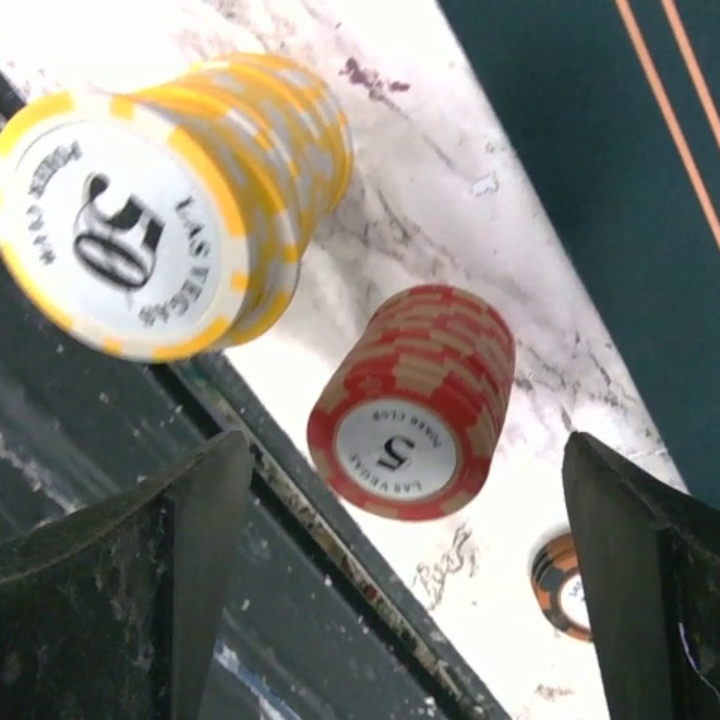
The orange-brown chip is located 76 millimetres from the end effector's fingertips.
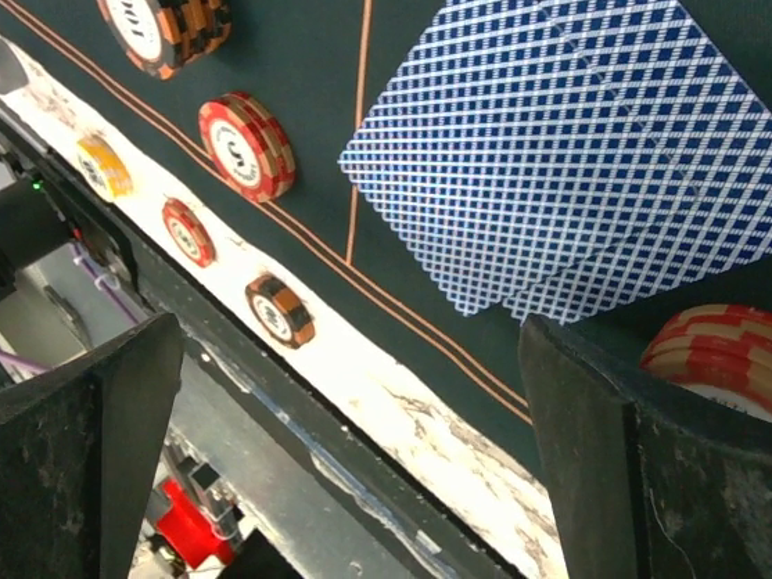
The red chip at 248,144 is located 85 millimetres from the end effector's fingertips.
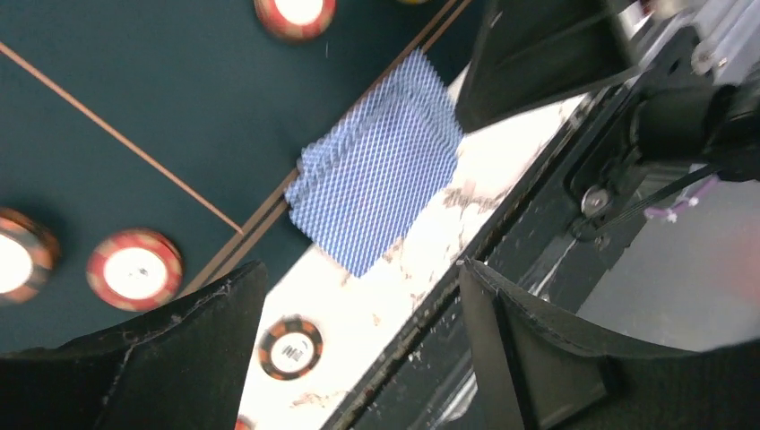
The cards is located 101 millimetres from the end effector's fingertips.
